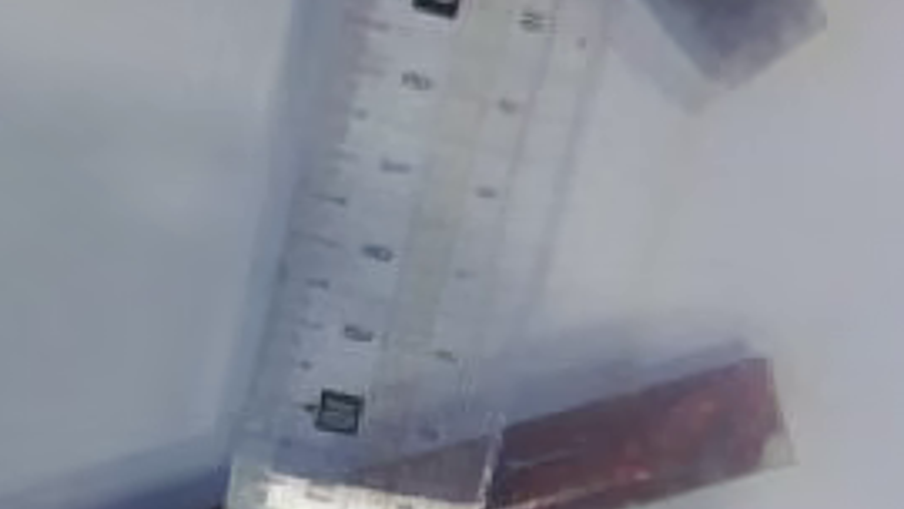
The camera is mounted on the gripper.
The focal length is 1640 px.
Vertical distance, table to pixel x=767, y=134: 0 in.
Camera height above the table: 8 in.
